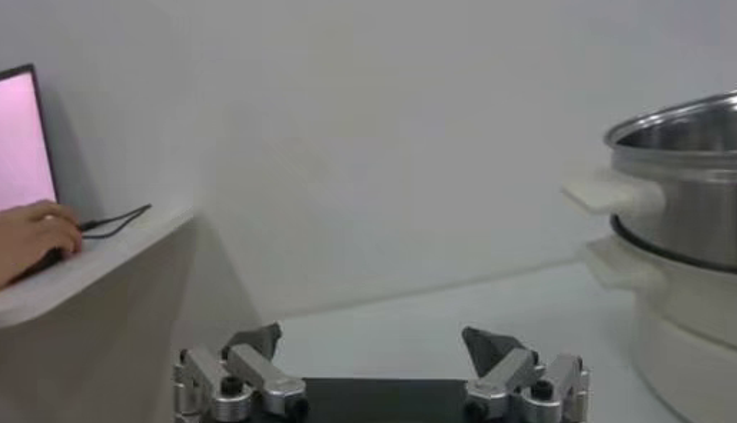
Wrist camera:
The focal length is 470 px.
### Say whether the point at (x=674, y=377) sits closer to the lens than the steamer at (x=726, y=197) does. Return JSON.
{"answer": false}

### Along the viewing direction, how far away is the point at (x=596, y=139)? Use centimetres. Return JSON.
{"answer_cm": 64.2}

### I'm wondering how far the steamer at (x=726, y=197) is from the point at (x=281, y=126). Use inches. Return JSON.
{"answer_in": 20.6}

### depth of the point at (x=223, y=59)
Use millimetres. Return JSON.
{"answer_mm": 650}

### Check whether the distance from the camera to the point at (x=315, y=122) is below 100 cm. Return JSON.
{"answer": true}

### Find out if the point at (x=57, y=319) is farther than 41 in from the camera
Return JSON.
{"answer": false}

